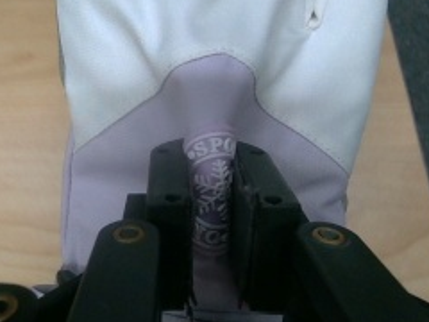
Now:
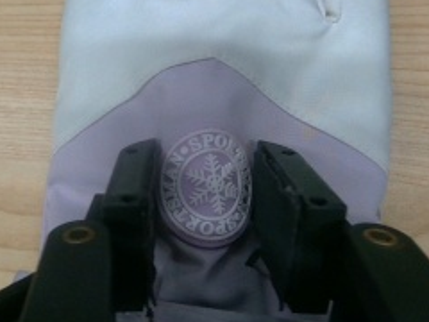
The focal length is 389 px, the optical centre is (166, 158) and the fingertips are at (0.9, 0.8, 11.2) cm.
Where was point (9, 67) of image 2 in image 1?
[46, 130]
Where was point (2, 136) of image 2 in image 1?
[43, 178]
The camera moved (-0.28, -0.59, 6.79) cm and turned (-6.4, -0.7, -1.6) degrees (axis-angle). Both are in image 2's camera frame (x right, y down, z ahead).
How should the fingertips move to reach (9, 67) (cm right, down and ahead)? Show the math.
In image 1: (46, 130)
Lens distortion: small
Without the rotation = (46, 130) rotated by (6.4, 0.7, 1.6) degrees = (51, 83)
Disparity in x = 51 - 9 = 42 px
Pixels from centre = 51 - 166 = -115 px
Depth = (focal length × move right - pixels from centre × move ahead) / disparity = (389 × (-0.28) - (-115) × 6.79) / 42 = (-108.92 - (-780.85)) / 42 = 671.93 / 42 = 16.0 cm
Right of the camera = (x - centre x) × depth / focal length = (9 - 166) × 16.0 / 389 = -6.5 cm
Down from the camera = (y - centre y) × depth / focal length = (67 - 158) × 16.0 / 389 = -3.7 cm
From the fingertips = (right, down, depth) - fingertips = (-6.5, -3.7, 16.0) - (0.9, 0.8, 11.2) = (-7.4, -4.5, 4.8) cm
Between the fingers? no
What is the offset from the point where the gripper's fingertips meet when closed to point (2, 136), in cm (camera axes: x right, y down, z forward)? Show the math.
In image 1: (43, 178)
Lens distortion: small
Without the rotation = (43, 178) rotated by (6.4, 0.7, 1.6) degrees = (48, 131)
Disparity in x = 48 - 2 = 46 px
Pixels from centre = 48 - 166 = -118 px
Depth = (focal length × move right - pixels from centre × move ahead) / disparity = (389 × (-0.28) - (-118) × 6.79) / 46 = (-108.92 - (-801.22)) / 46 = 692.3 / 46 = 15.0 cm
Right of the camera = (x - centre x) × depth / focal length = (2 - 166) × 15.0 / 389 = -6.3 cm
Down from the camera = (y - centre y) × depth / focal length = (136 - 158) × 15.0 / 389 = -0.8 cm
From the fingertips = (right, down, depth) - fingertips = (-6.3, -0.8, 15.0) - (0.9, 0.8, 11.2) = (-7.2, -1.6, 3.8) cm
Between the fingers? no
